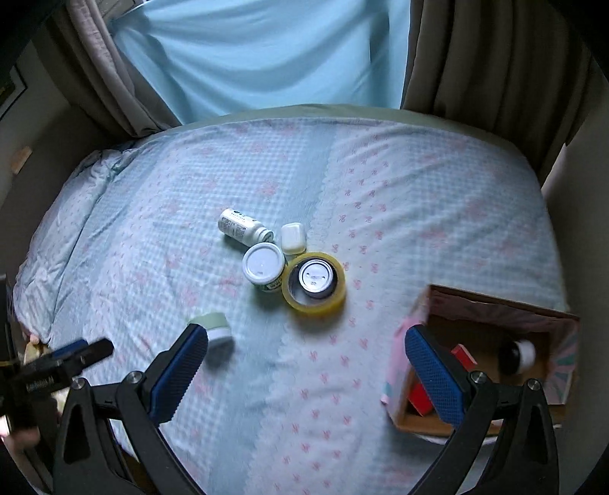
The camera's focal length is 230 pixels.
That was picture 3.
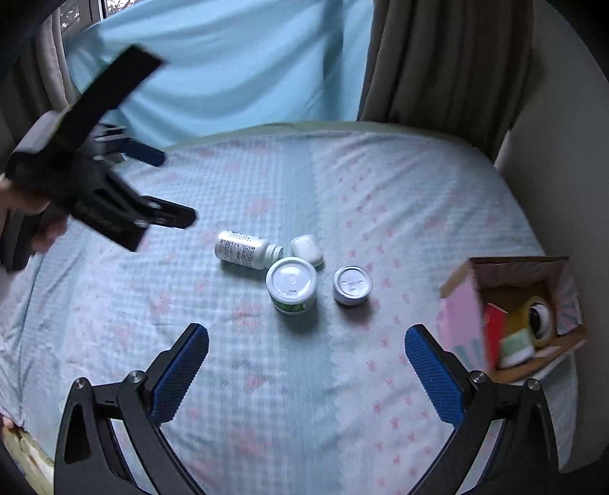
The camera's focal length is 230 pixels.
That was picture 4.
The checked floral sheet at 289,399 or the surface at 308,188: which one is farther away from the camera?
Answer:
The surface at 308,188
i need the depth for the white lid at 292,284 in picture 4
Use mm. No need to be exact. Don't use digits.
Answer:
Three hundred eight millimetres
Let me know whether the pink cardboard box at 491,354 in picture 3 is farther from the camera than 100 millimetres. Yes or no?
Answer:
Yes
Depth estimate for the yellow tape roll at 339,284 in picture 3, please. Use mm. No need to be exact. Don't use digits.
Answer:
Three hundred thirty-three millimetres
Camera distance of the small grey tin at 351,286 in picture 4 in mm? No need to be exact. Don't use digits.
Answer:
Three hundred fourteen millimetres
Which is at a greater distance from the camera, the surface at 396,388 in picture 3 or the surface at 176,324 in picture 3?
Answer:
The surface at 176,324 in picture 3
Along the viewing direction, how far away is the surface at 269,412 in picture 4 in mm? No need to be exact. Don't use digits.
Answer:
Two hundred sixty-two millimetres
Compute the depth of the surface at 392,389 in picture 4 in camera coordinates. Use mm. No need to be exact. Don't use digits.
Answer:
Two hundred sixty-nine millimetres
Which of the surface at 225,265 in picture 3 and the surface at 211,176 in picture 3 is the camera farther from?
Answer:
The surface at 211,176 in picture 3
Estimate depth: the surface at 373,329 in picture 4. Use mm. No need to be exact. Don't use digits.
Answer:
Three hundred sixteen millimetres
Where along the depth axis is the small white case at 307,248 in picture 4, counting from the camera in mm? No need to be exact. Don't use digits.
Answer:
Three hundred seventy-two millimetres
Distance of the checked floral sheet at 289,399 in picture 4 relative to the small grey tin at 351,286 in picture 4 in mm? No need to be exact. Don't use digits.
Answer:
One hundred seventy-eight millimetres
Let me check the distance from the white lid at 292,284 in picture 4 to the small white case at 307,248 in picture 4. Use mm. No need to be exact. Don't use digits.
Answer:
Eighty-five millimetres
